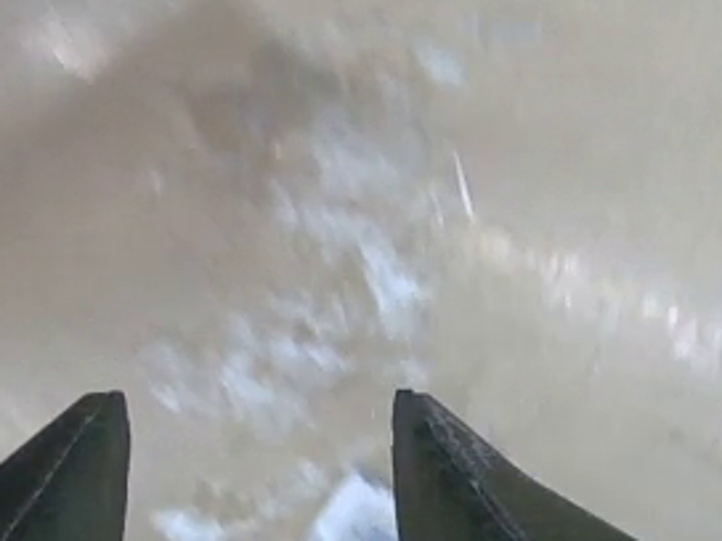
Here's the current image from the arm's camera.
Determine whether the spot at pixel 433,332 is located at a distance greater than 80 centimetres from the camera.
no
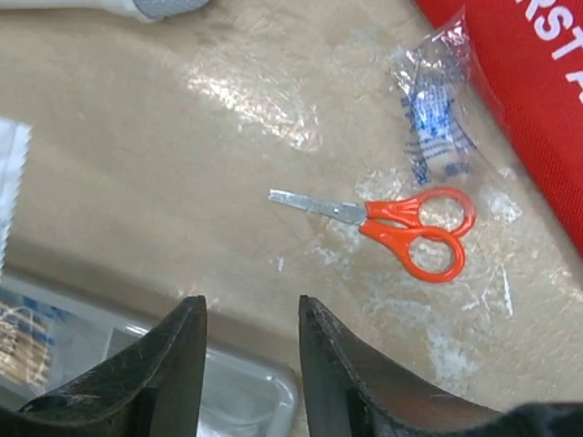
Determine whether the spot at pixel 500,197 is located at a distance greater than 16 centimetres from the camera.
yes
